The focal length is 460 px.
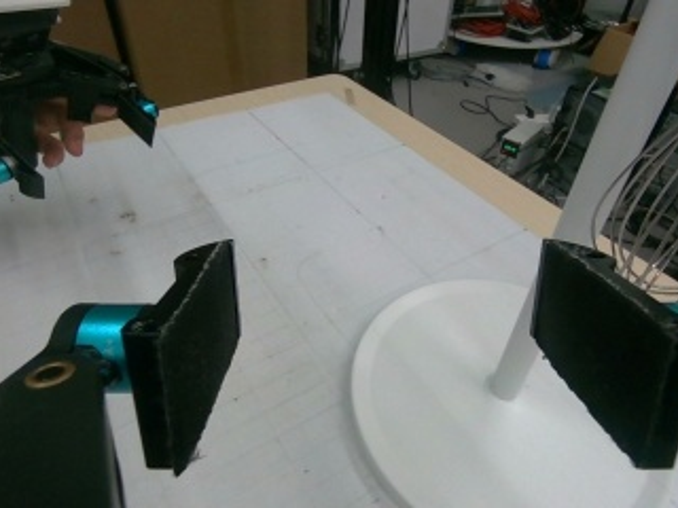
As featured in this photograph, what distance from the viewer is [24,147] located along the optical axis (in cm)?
30.6

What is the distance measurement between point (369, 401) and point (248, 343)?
10.4cm

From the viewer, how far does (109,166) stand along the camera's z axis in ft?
1.749

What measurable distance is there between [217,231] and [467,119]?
1.931 meters

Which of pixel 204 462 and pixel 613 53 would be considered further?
pixel 613 53

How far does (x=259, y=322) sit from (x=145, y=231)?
0.168m

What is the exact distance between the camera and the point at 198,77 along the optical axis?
1847 mm

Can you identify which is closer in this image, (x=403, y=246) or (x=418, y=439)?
(x=418, y=439)

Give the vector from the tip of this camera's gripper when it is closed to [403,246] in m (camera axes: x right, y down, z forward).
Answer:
(0.053, -0.013, 0.325)

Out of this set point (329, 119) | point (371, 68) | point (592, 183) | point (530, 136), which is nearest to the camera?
point (592, 183)

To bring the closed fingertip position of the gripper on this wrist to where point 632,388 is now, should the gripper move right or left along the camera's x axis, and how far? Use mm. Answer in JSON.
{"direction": "right", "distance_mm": 38}

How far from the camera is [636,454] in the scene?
0.073 meters

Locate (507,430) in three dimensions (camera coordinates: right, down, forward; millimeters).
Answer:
(106, 111, 289)

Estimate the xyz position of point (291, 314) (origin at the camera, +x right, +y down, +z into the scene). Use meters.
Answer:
(-0.038, 0.049, 0.372)

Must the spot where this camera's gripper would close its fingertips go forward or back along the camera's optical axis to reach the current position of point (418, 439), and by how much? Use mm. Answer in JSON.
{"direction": "forward", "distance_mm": 171}

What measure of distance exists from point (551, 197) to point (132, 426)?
1.641 meters

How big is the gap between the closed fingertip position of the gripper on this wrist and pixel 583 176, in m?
0.136

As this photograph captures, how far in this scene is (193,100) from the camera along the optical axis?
6.185 feet

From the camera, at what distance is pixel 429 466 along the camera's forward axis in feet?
0.887

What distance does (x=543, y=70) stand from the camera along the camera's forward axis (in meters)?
2.608

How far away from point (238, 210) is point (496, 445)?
1.055ft

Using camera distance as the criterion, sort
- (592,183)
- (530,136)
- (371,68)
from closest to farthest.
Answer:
1. (592,183)
2. (371,68)
3. (530,136)

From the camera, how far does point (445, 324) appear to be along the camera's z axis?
352 millimetres

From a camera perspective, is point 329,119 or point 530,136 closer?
point 329,119

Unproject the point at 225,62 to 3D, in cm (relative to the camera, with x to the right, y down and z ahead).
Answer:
(-46.6, -78.9, 188.5)

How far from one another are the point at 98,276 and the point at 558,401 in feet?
1.230

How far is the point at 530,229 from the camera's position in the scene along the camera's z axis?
18.59 inches
